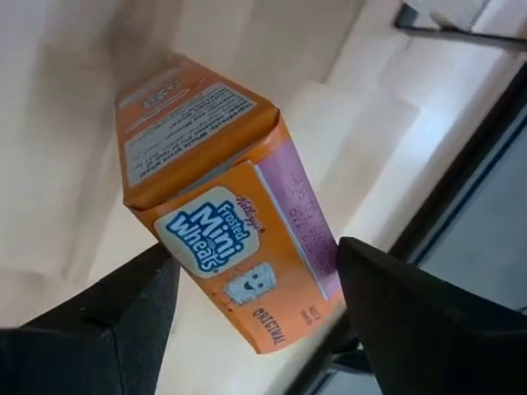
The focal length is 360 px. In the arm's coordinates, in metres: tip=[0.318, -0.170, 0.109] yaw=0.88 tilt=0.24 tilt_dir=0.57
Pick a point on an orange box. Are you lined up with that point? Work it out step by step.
Orange box: pixel (203, 209)
Where the gripper would land: (268, 258)
Error right in the picture: about -0.020 m
Error up in the picture: about 0.025 m
Picture right, in the arm's axes = (cos(yaw), sin(yaw)) = (cos(0.88), sin(0.88)) = (0.637, 0.771)
Picture up, in the arm's axes = (-sin(yaw), cos(yaw)) = (-0.771, 0.637)
Move = error right * picture right + error up * picture up = -0.020 * (0.637, 0.771) + 0.025 * (-0.771, 0.637) = (-0.032, 0.001) m
Target = tip + move = (0.318, -0.170) + (-0.032, 0.001) = (0.286, -0.169) m
Length of the move = sqrt((-0.032)^2 + 0.001^2) = 0.032 m
Lined up (within 0.02 m)? 0.032 >= 0.02, so no
